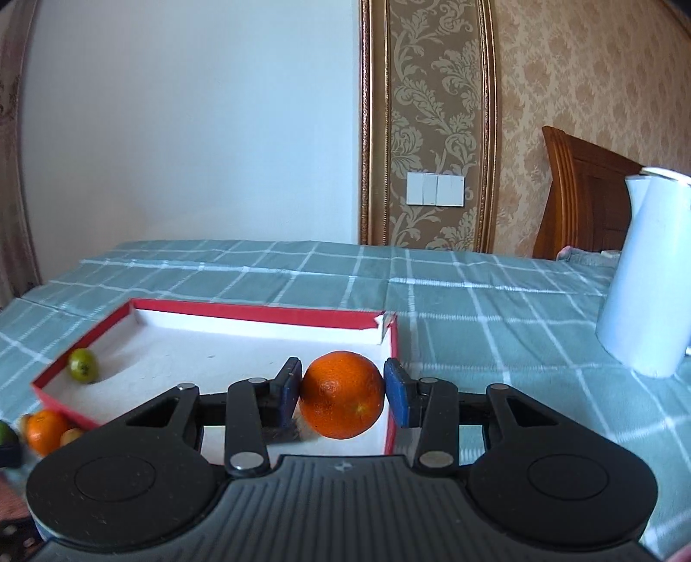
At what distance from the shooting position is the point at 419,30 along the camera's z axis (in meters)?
0.66

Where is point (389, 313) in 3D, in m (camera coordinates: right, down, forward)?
(0.046, 0.025, 0.317)

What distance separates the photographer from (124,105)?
71.1 centimetres

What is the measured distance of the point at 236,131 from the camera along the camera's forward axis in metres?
0.80

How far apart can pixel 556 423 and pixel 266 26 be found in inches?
40.74

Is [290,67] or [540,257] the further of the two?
[540,257]

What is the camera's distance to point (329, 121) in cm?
82.1

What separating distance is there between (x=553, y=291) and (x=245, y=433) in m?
0.54

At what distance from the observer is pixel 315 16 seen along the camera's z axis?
681mm

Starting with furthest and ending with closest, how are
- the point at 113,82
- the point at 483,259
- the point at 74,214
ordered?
1. the point at 74,214
2. the point at 113,82
3. the point at 483,259

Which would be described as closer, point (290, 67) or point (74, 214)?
point (290, 67)

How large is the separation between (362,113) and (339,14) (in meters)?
0.35

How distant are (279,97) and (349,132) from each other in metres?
0.22

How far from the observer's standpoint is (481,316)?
0.39m

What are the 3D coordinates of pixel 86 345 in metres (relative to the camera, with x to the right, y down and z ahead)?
(-0.278, 0.062, 0.265)

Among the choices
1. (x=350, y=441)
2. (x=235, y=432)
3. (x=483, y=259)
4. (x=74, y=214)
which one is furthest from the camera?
(x=74, y=214)

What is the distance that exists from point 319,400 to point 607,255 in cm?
119.5

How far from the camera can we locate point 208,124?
0.78m

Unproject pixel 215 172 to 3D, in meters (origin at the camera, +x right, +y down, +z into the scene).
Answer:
(-0.366, -0.335, 0.837)

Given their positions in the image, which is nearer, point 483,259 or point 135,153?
point 483,259

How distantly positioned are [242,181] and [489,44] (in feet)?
2.80

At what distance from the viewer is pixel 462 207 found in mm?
870

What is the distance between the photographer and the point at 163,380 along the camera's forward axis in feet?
0.86
